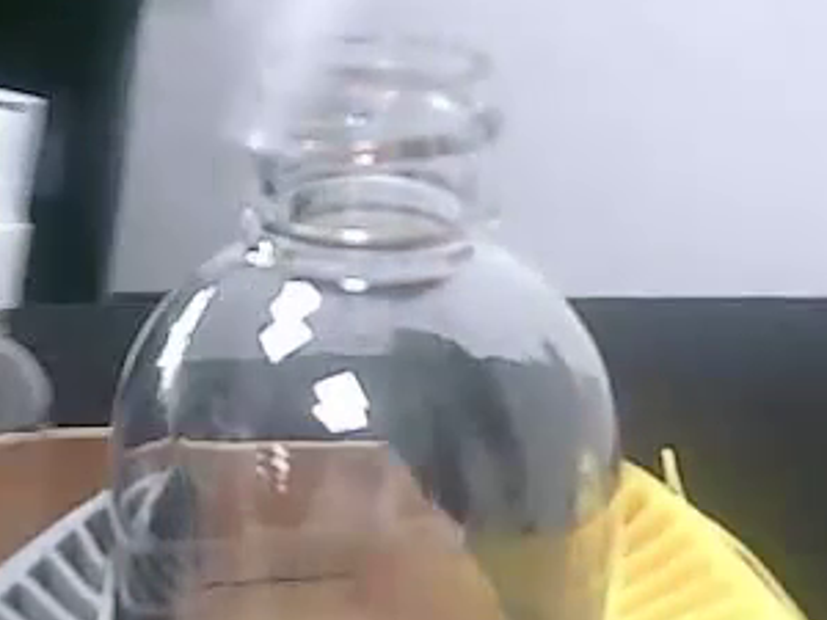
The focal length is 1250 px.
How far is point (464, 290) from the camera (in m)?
0.10
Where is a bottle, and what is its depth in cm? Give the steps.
Position in the image: (368, 469)
Endpoints: (118, 497), (611, 490)
Size in the image = √((611 - 118)² + (497 - 490)²) = 493 px
Physical size ≈ 4.2 cm
Depth = focal length × physical size / size in the image = 1250 × 4.2 / 493 = 10.6 cm
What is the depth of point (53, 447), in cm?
27.8
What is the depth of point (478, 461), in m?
0.10
